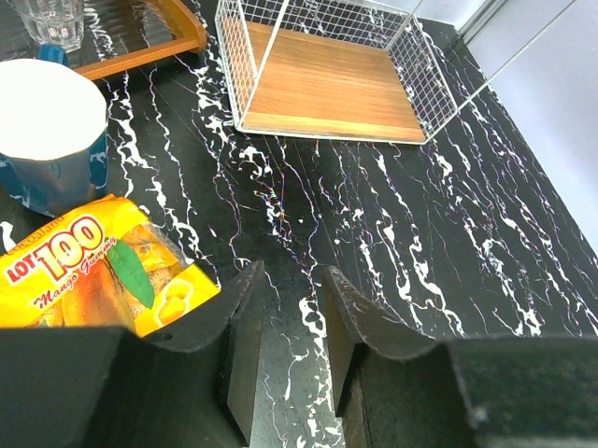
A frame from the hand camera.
Prompt: If the gripper were lined up over the bottom tier at column 322, row 86 but meant to reach the blue mug at column 52, row 109, which way should it shift in the image, right or left?
Response: left

Prompt: Suppose a lens blur is added that grows stronger with distance from the camera. Which of the blue mug at column 52, row 109 or the bottom tier at column 322, row 86 would be more blurred?
Response: the bottom tier

Prompt: Was the camera aimed too far right to have the orange-yellow bag at column 98, row 266 centred?
Response: yes

Prompt: The arm sets a ruler down so it separates the bottom tier at column 322, row 86 from the blue mug at column 52, row 109. Which side of the ruler is the blue mug at column 52, row 109 on in the image, right or left?
Response: left

